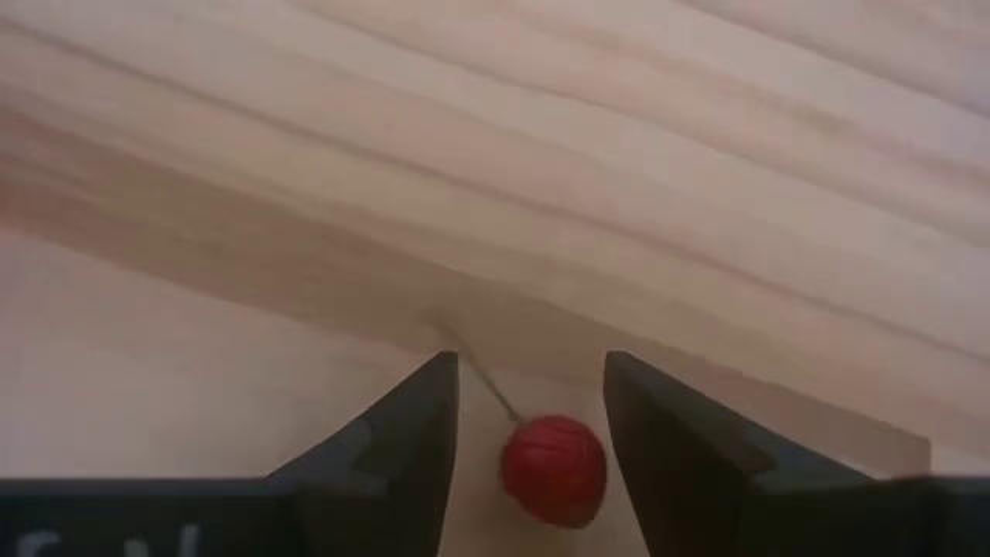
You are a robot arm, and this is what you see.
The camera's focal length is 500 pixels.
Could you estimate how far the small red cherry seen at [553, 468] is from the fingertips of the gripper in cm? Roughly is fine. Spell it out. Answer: Two centimetres.
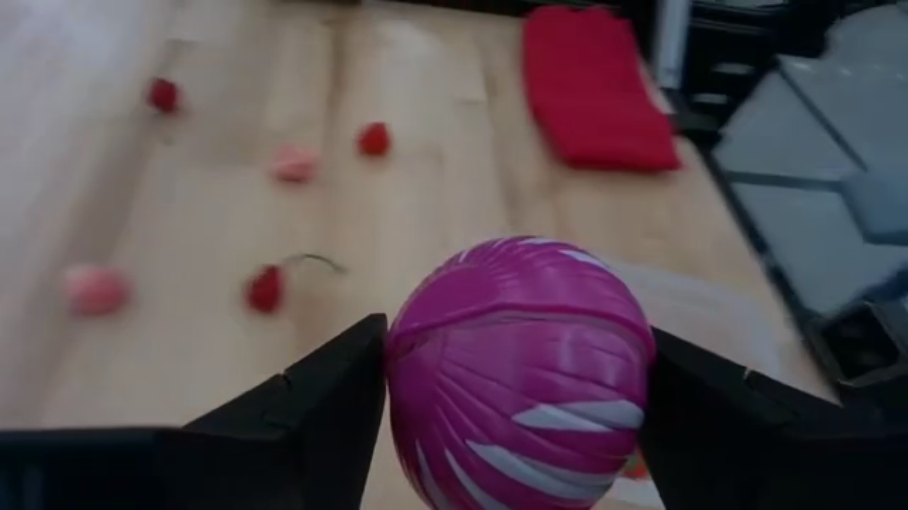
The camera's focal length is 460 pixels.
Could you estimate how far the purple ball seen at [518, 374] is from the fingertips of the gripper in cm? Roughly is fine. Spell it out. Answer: Three centimetres.
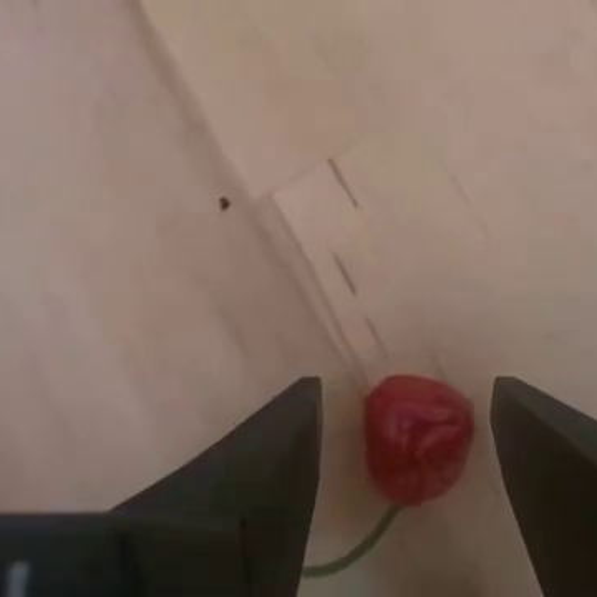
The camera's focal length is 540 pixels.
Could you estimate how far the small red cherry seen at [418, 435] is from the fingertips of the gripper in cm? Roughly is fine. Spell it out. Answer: One centimetre.
